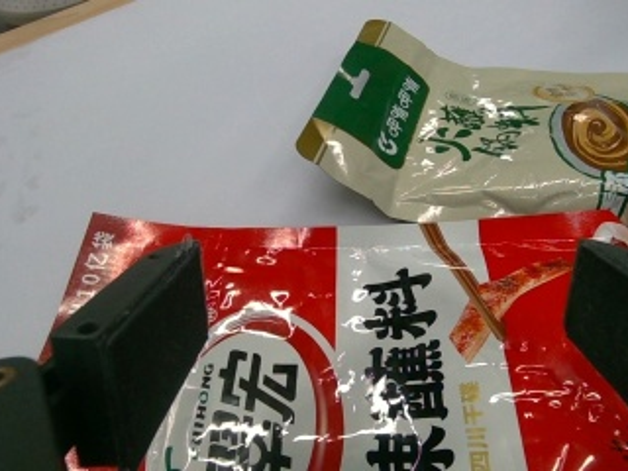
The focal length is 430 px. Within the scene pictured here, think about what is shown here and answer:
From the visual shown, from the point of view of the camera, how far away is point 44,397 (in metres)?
0.06

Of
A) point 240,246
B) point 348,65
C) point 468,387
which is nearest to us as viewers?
point 468,387

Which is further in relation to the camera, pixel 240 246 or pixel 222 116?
pixel 222 116

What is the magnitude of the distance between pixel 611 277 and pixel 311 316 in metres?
0.10

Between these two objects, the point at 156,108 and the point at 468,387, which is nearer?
the point at 468,387

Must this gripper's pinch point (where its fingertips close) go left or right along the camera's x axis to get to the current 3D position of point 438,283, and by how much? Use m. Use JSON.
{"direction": "right", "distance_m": 0.030}

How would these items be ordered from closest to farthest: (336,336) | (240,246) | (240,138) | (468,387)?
(468,387) → (336,336) → (240,246) → (240,138)

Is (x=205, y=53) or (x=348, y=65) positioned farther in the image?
(x=205, y=53)

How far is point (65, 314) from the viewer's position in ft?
0.52

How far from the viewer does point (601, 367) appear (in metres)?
0.08

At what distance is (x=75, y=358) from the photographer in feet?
0.21

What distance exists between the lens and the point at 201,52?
300 mm

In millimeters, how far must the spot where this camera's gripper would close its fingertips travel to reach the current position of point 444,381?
55

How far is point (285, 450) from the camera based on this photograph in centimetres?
13.7

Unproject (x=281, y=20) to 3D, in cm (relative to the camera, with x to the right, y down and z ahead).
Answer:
(-2.3, -15.6, 31.1)

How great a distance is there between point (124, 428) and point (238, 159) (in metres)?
0.18

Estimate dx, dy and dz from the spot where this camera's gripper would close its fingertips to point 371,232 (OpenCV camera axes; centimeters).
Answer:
(0.8, -0.9, 6.6)

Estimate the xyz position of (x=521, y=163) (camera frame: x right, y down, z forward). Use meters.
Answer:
(0.091, -0.032, 0.182)

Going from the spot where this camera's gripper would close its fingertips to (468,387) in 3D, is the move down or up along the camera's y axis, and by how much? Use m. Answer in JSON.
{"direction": "down", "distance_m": 0.042}

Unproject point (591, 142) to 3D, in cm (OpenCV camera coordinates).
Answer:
(12.3, -4.1, 18.0)

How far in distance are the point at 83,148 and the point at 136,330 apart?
22.3cm

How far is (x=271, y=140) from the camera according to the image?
23.7cm

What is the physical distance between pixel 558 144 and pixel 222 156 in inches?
6.56

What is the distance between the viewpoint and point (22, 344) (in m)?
0.18

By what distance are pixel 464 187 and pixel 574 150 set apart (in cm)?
5.0

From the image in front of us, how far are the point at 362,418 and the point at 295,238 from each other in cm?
7.7

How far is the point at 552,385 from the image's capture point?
12.4 cm
